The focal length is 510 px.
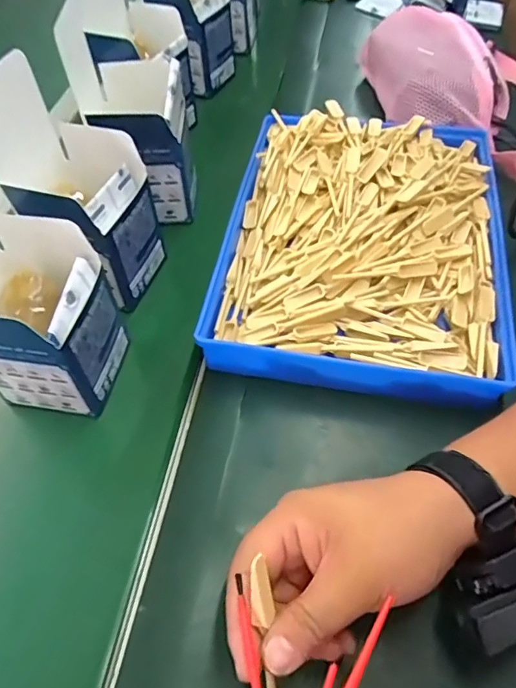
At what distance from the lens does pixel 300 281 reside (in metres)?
0.43

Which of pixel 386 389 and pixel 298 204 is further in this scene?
pixel 298 204

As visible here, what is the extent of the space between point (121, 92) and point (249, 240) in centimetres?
19.7

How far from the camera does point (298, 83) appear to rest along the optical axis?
780 mm

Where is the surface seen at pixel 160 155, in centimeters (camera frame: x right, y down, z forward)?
(-9.0, -17.1, 46.7)

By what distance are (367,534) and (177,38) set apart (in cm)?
56.4

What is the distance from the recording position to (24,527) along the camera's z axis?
14.08 inches

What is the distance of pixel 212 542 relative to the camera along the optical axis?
330 millimetres

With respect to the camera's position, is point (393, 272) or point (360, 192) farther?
point (360, 192)

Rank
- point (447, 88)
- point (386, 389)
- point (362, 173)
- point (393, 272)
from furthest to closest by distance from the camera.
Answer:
point (447, 88)
point (362, 173)
point (393, 272)
point (386, 389)

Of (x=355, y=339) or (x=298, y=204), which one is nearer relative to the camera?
(x=355, y=339)

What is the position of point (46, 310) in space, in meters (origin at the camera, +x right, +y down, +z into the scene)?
(-0.150, -0.023, 0.354)

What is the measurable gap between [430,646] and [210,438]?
7.45 inches

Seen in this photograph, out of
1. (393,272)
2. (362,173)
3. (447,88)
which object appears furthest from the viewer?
(447,88)

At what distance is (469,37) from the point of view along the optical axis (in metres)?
0.59

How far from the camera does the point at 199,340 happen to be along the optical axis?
377 millimetres

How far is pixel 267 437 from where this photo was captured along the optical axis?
14.67 inches

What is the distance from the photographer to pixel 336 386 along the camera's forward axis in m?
0.39

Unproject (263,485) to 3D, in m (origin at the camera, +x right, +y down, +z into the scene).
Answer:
(0.003, 0.099, 0.349)

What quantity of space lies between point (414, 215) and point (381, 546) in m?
0.33

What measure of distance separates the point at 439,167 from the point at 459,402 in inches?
9.61

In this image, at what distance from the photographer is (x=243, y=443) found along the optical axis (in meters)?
0.37

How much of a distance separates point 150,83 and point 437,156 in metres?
0.29
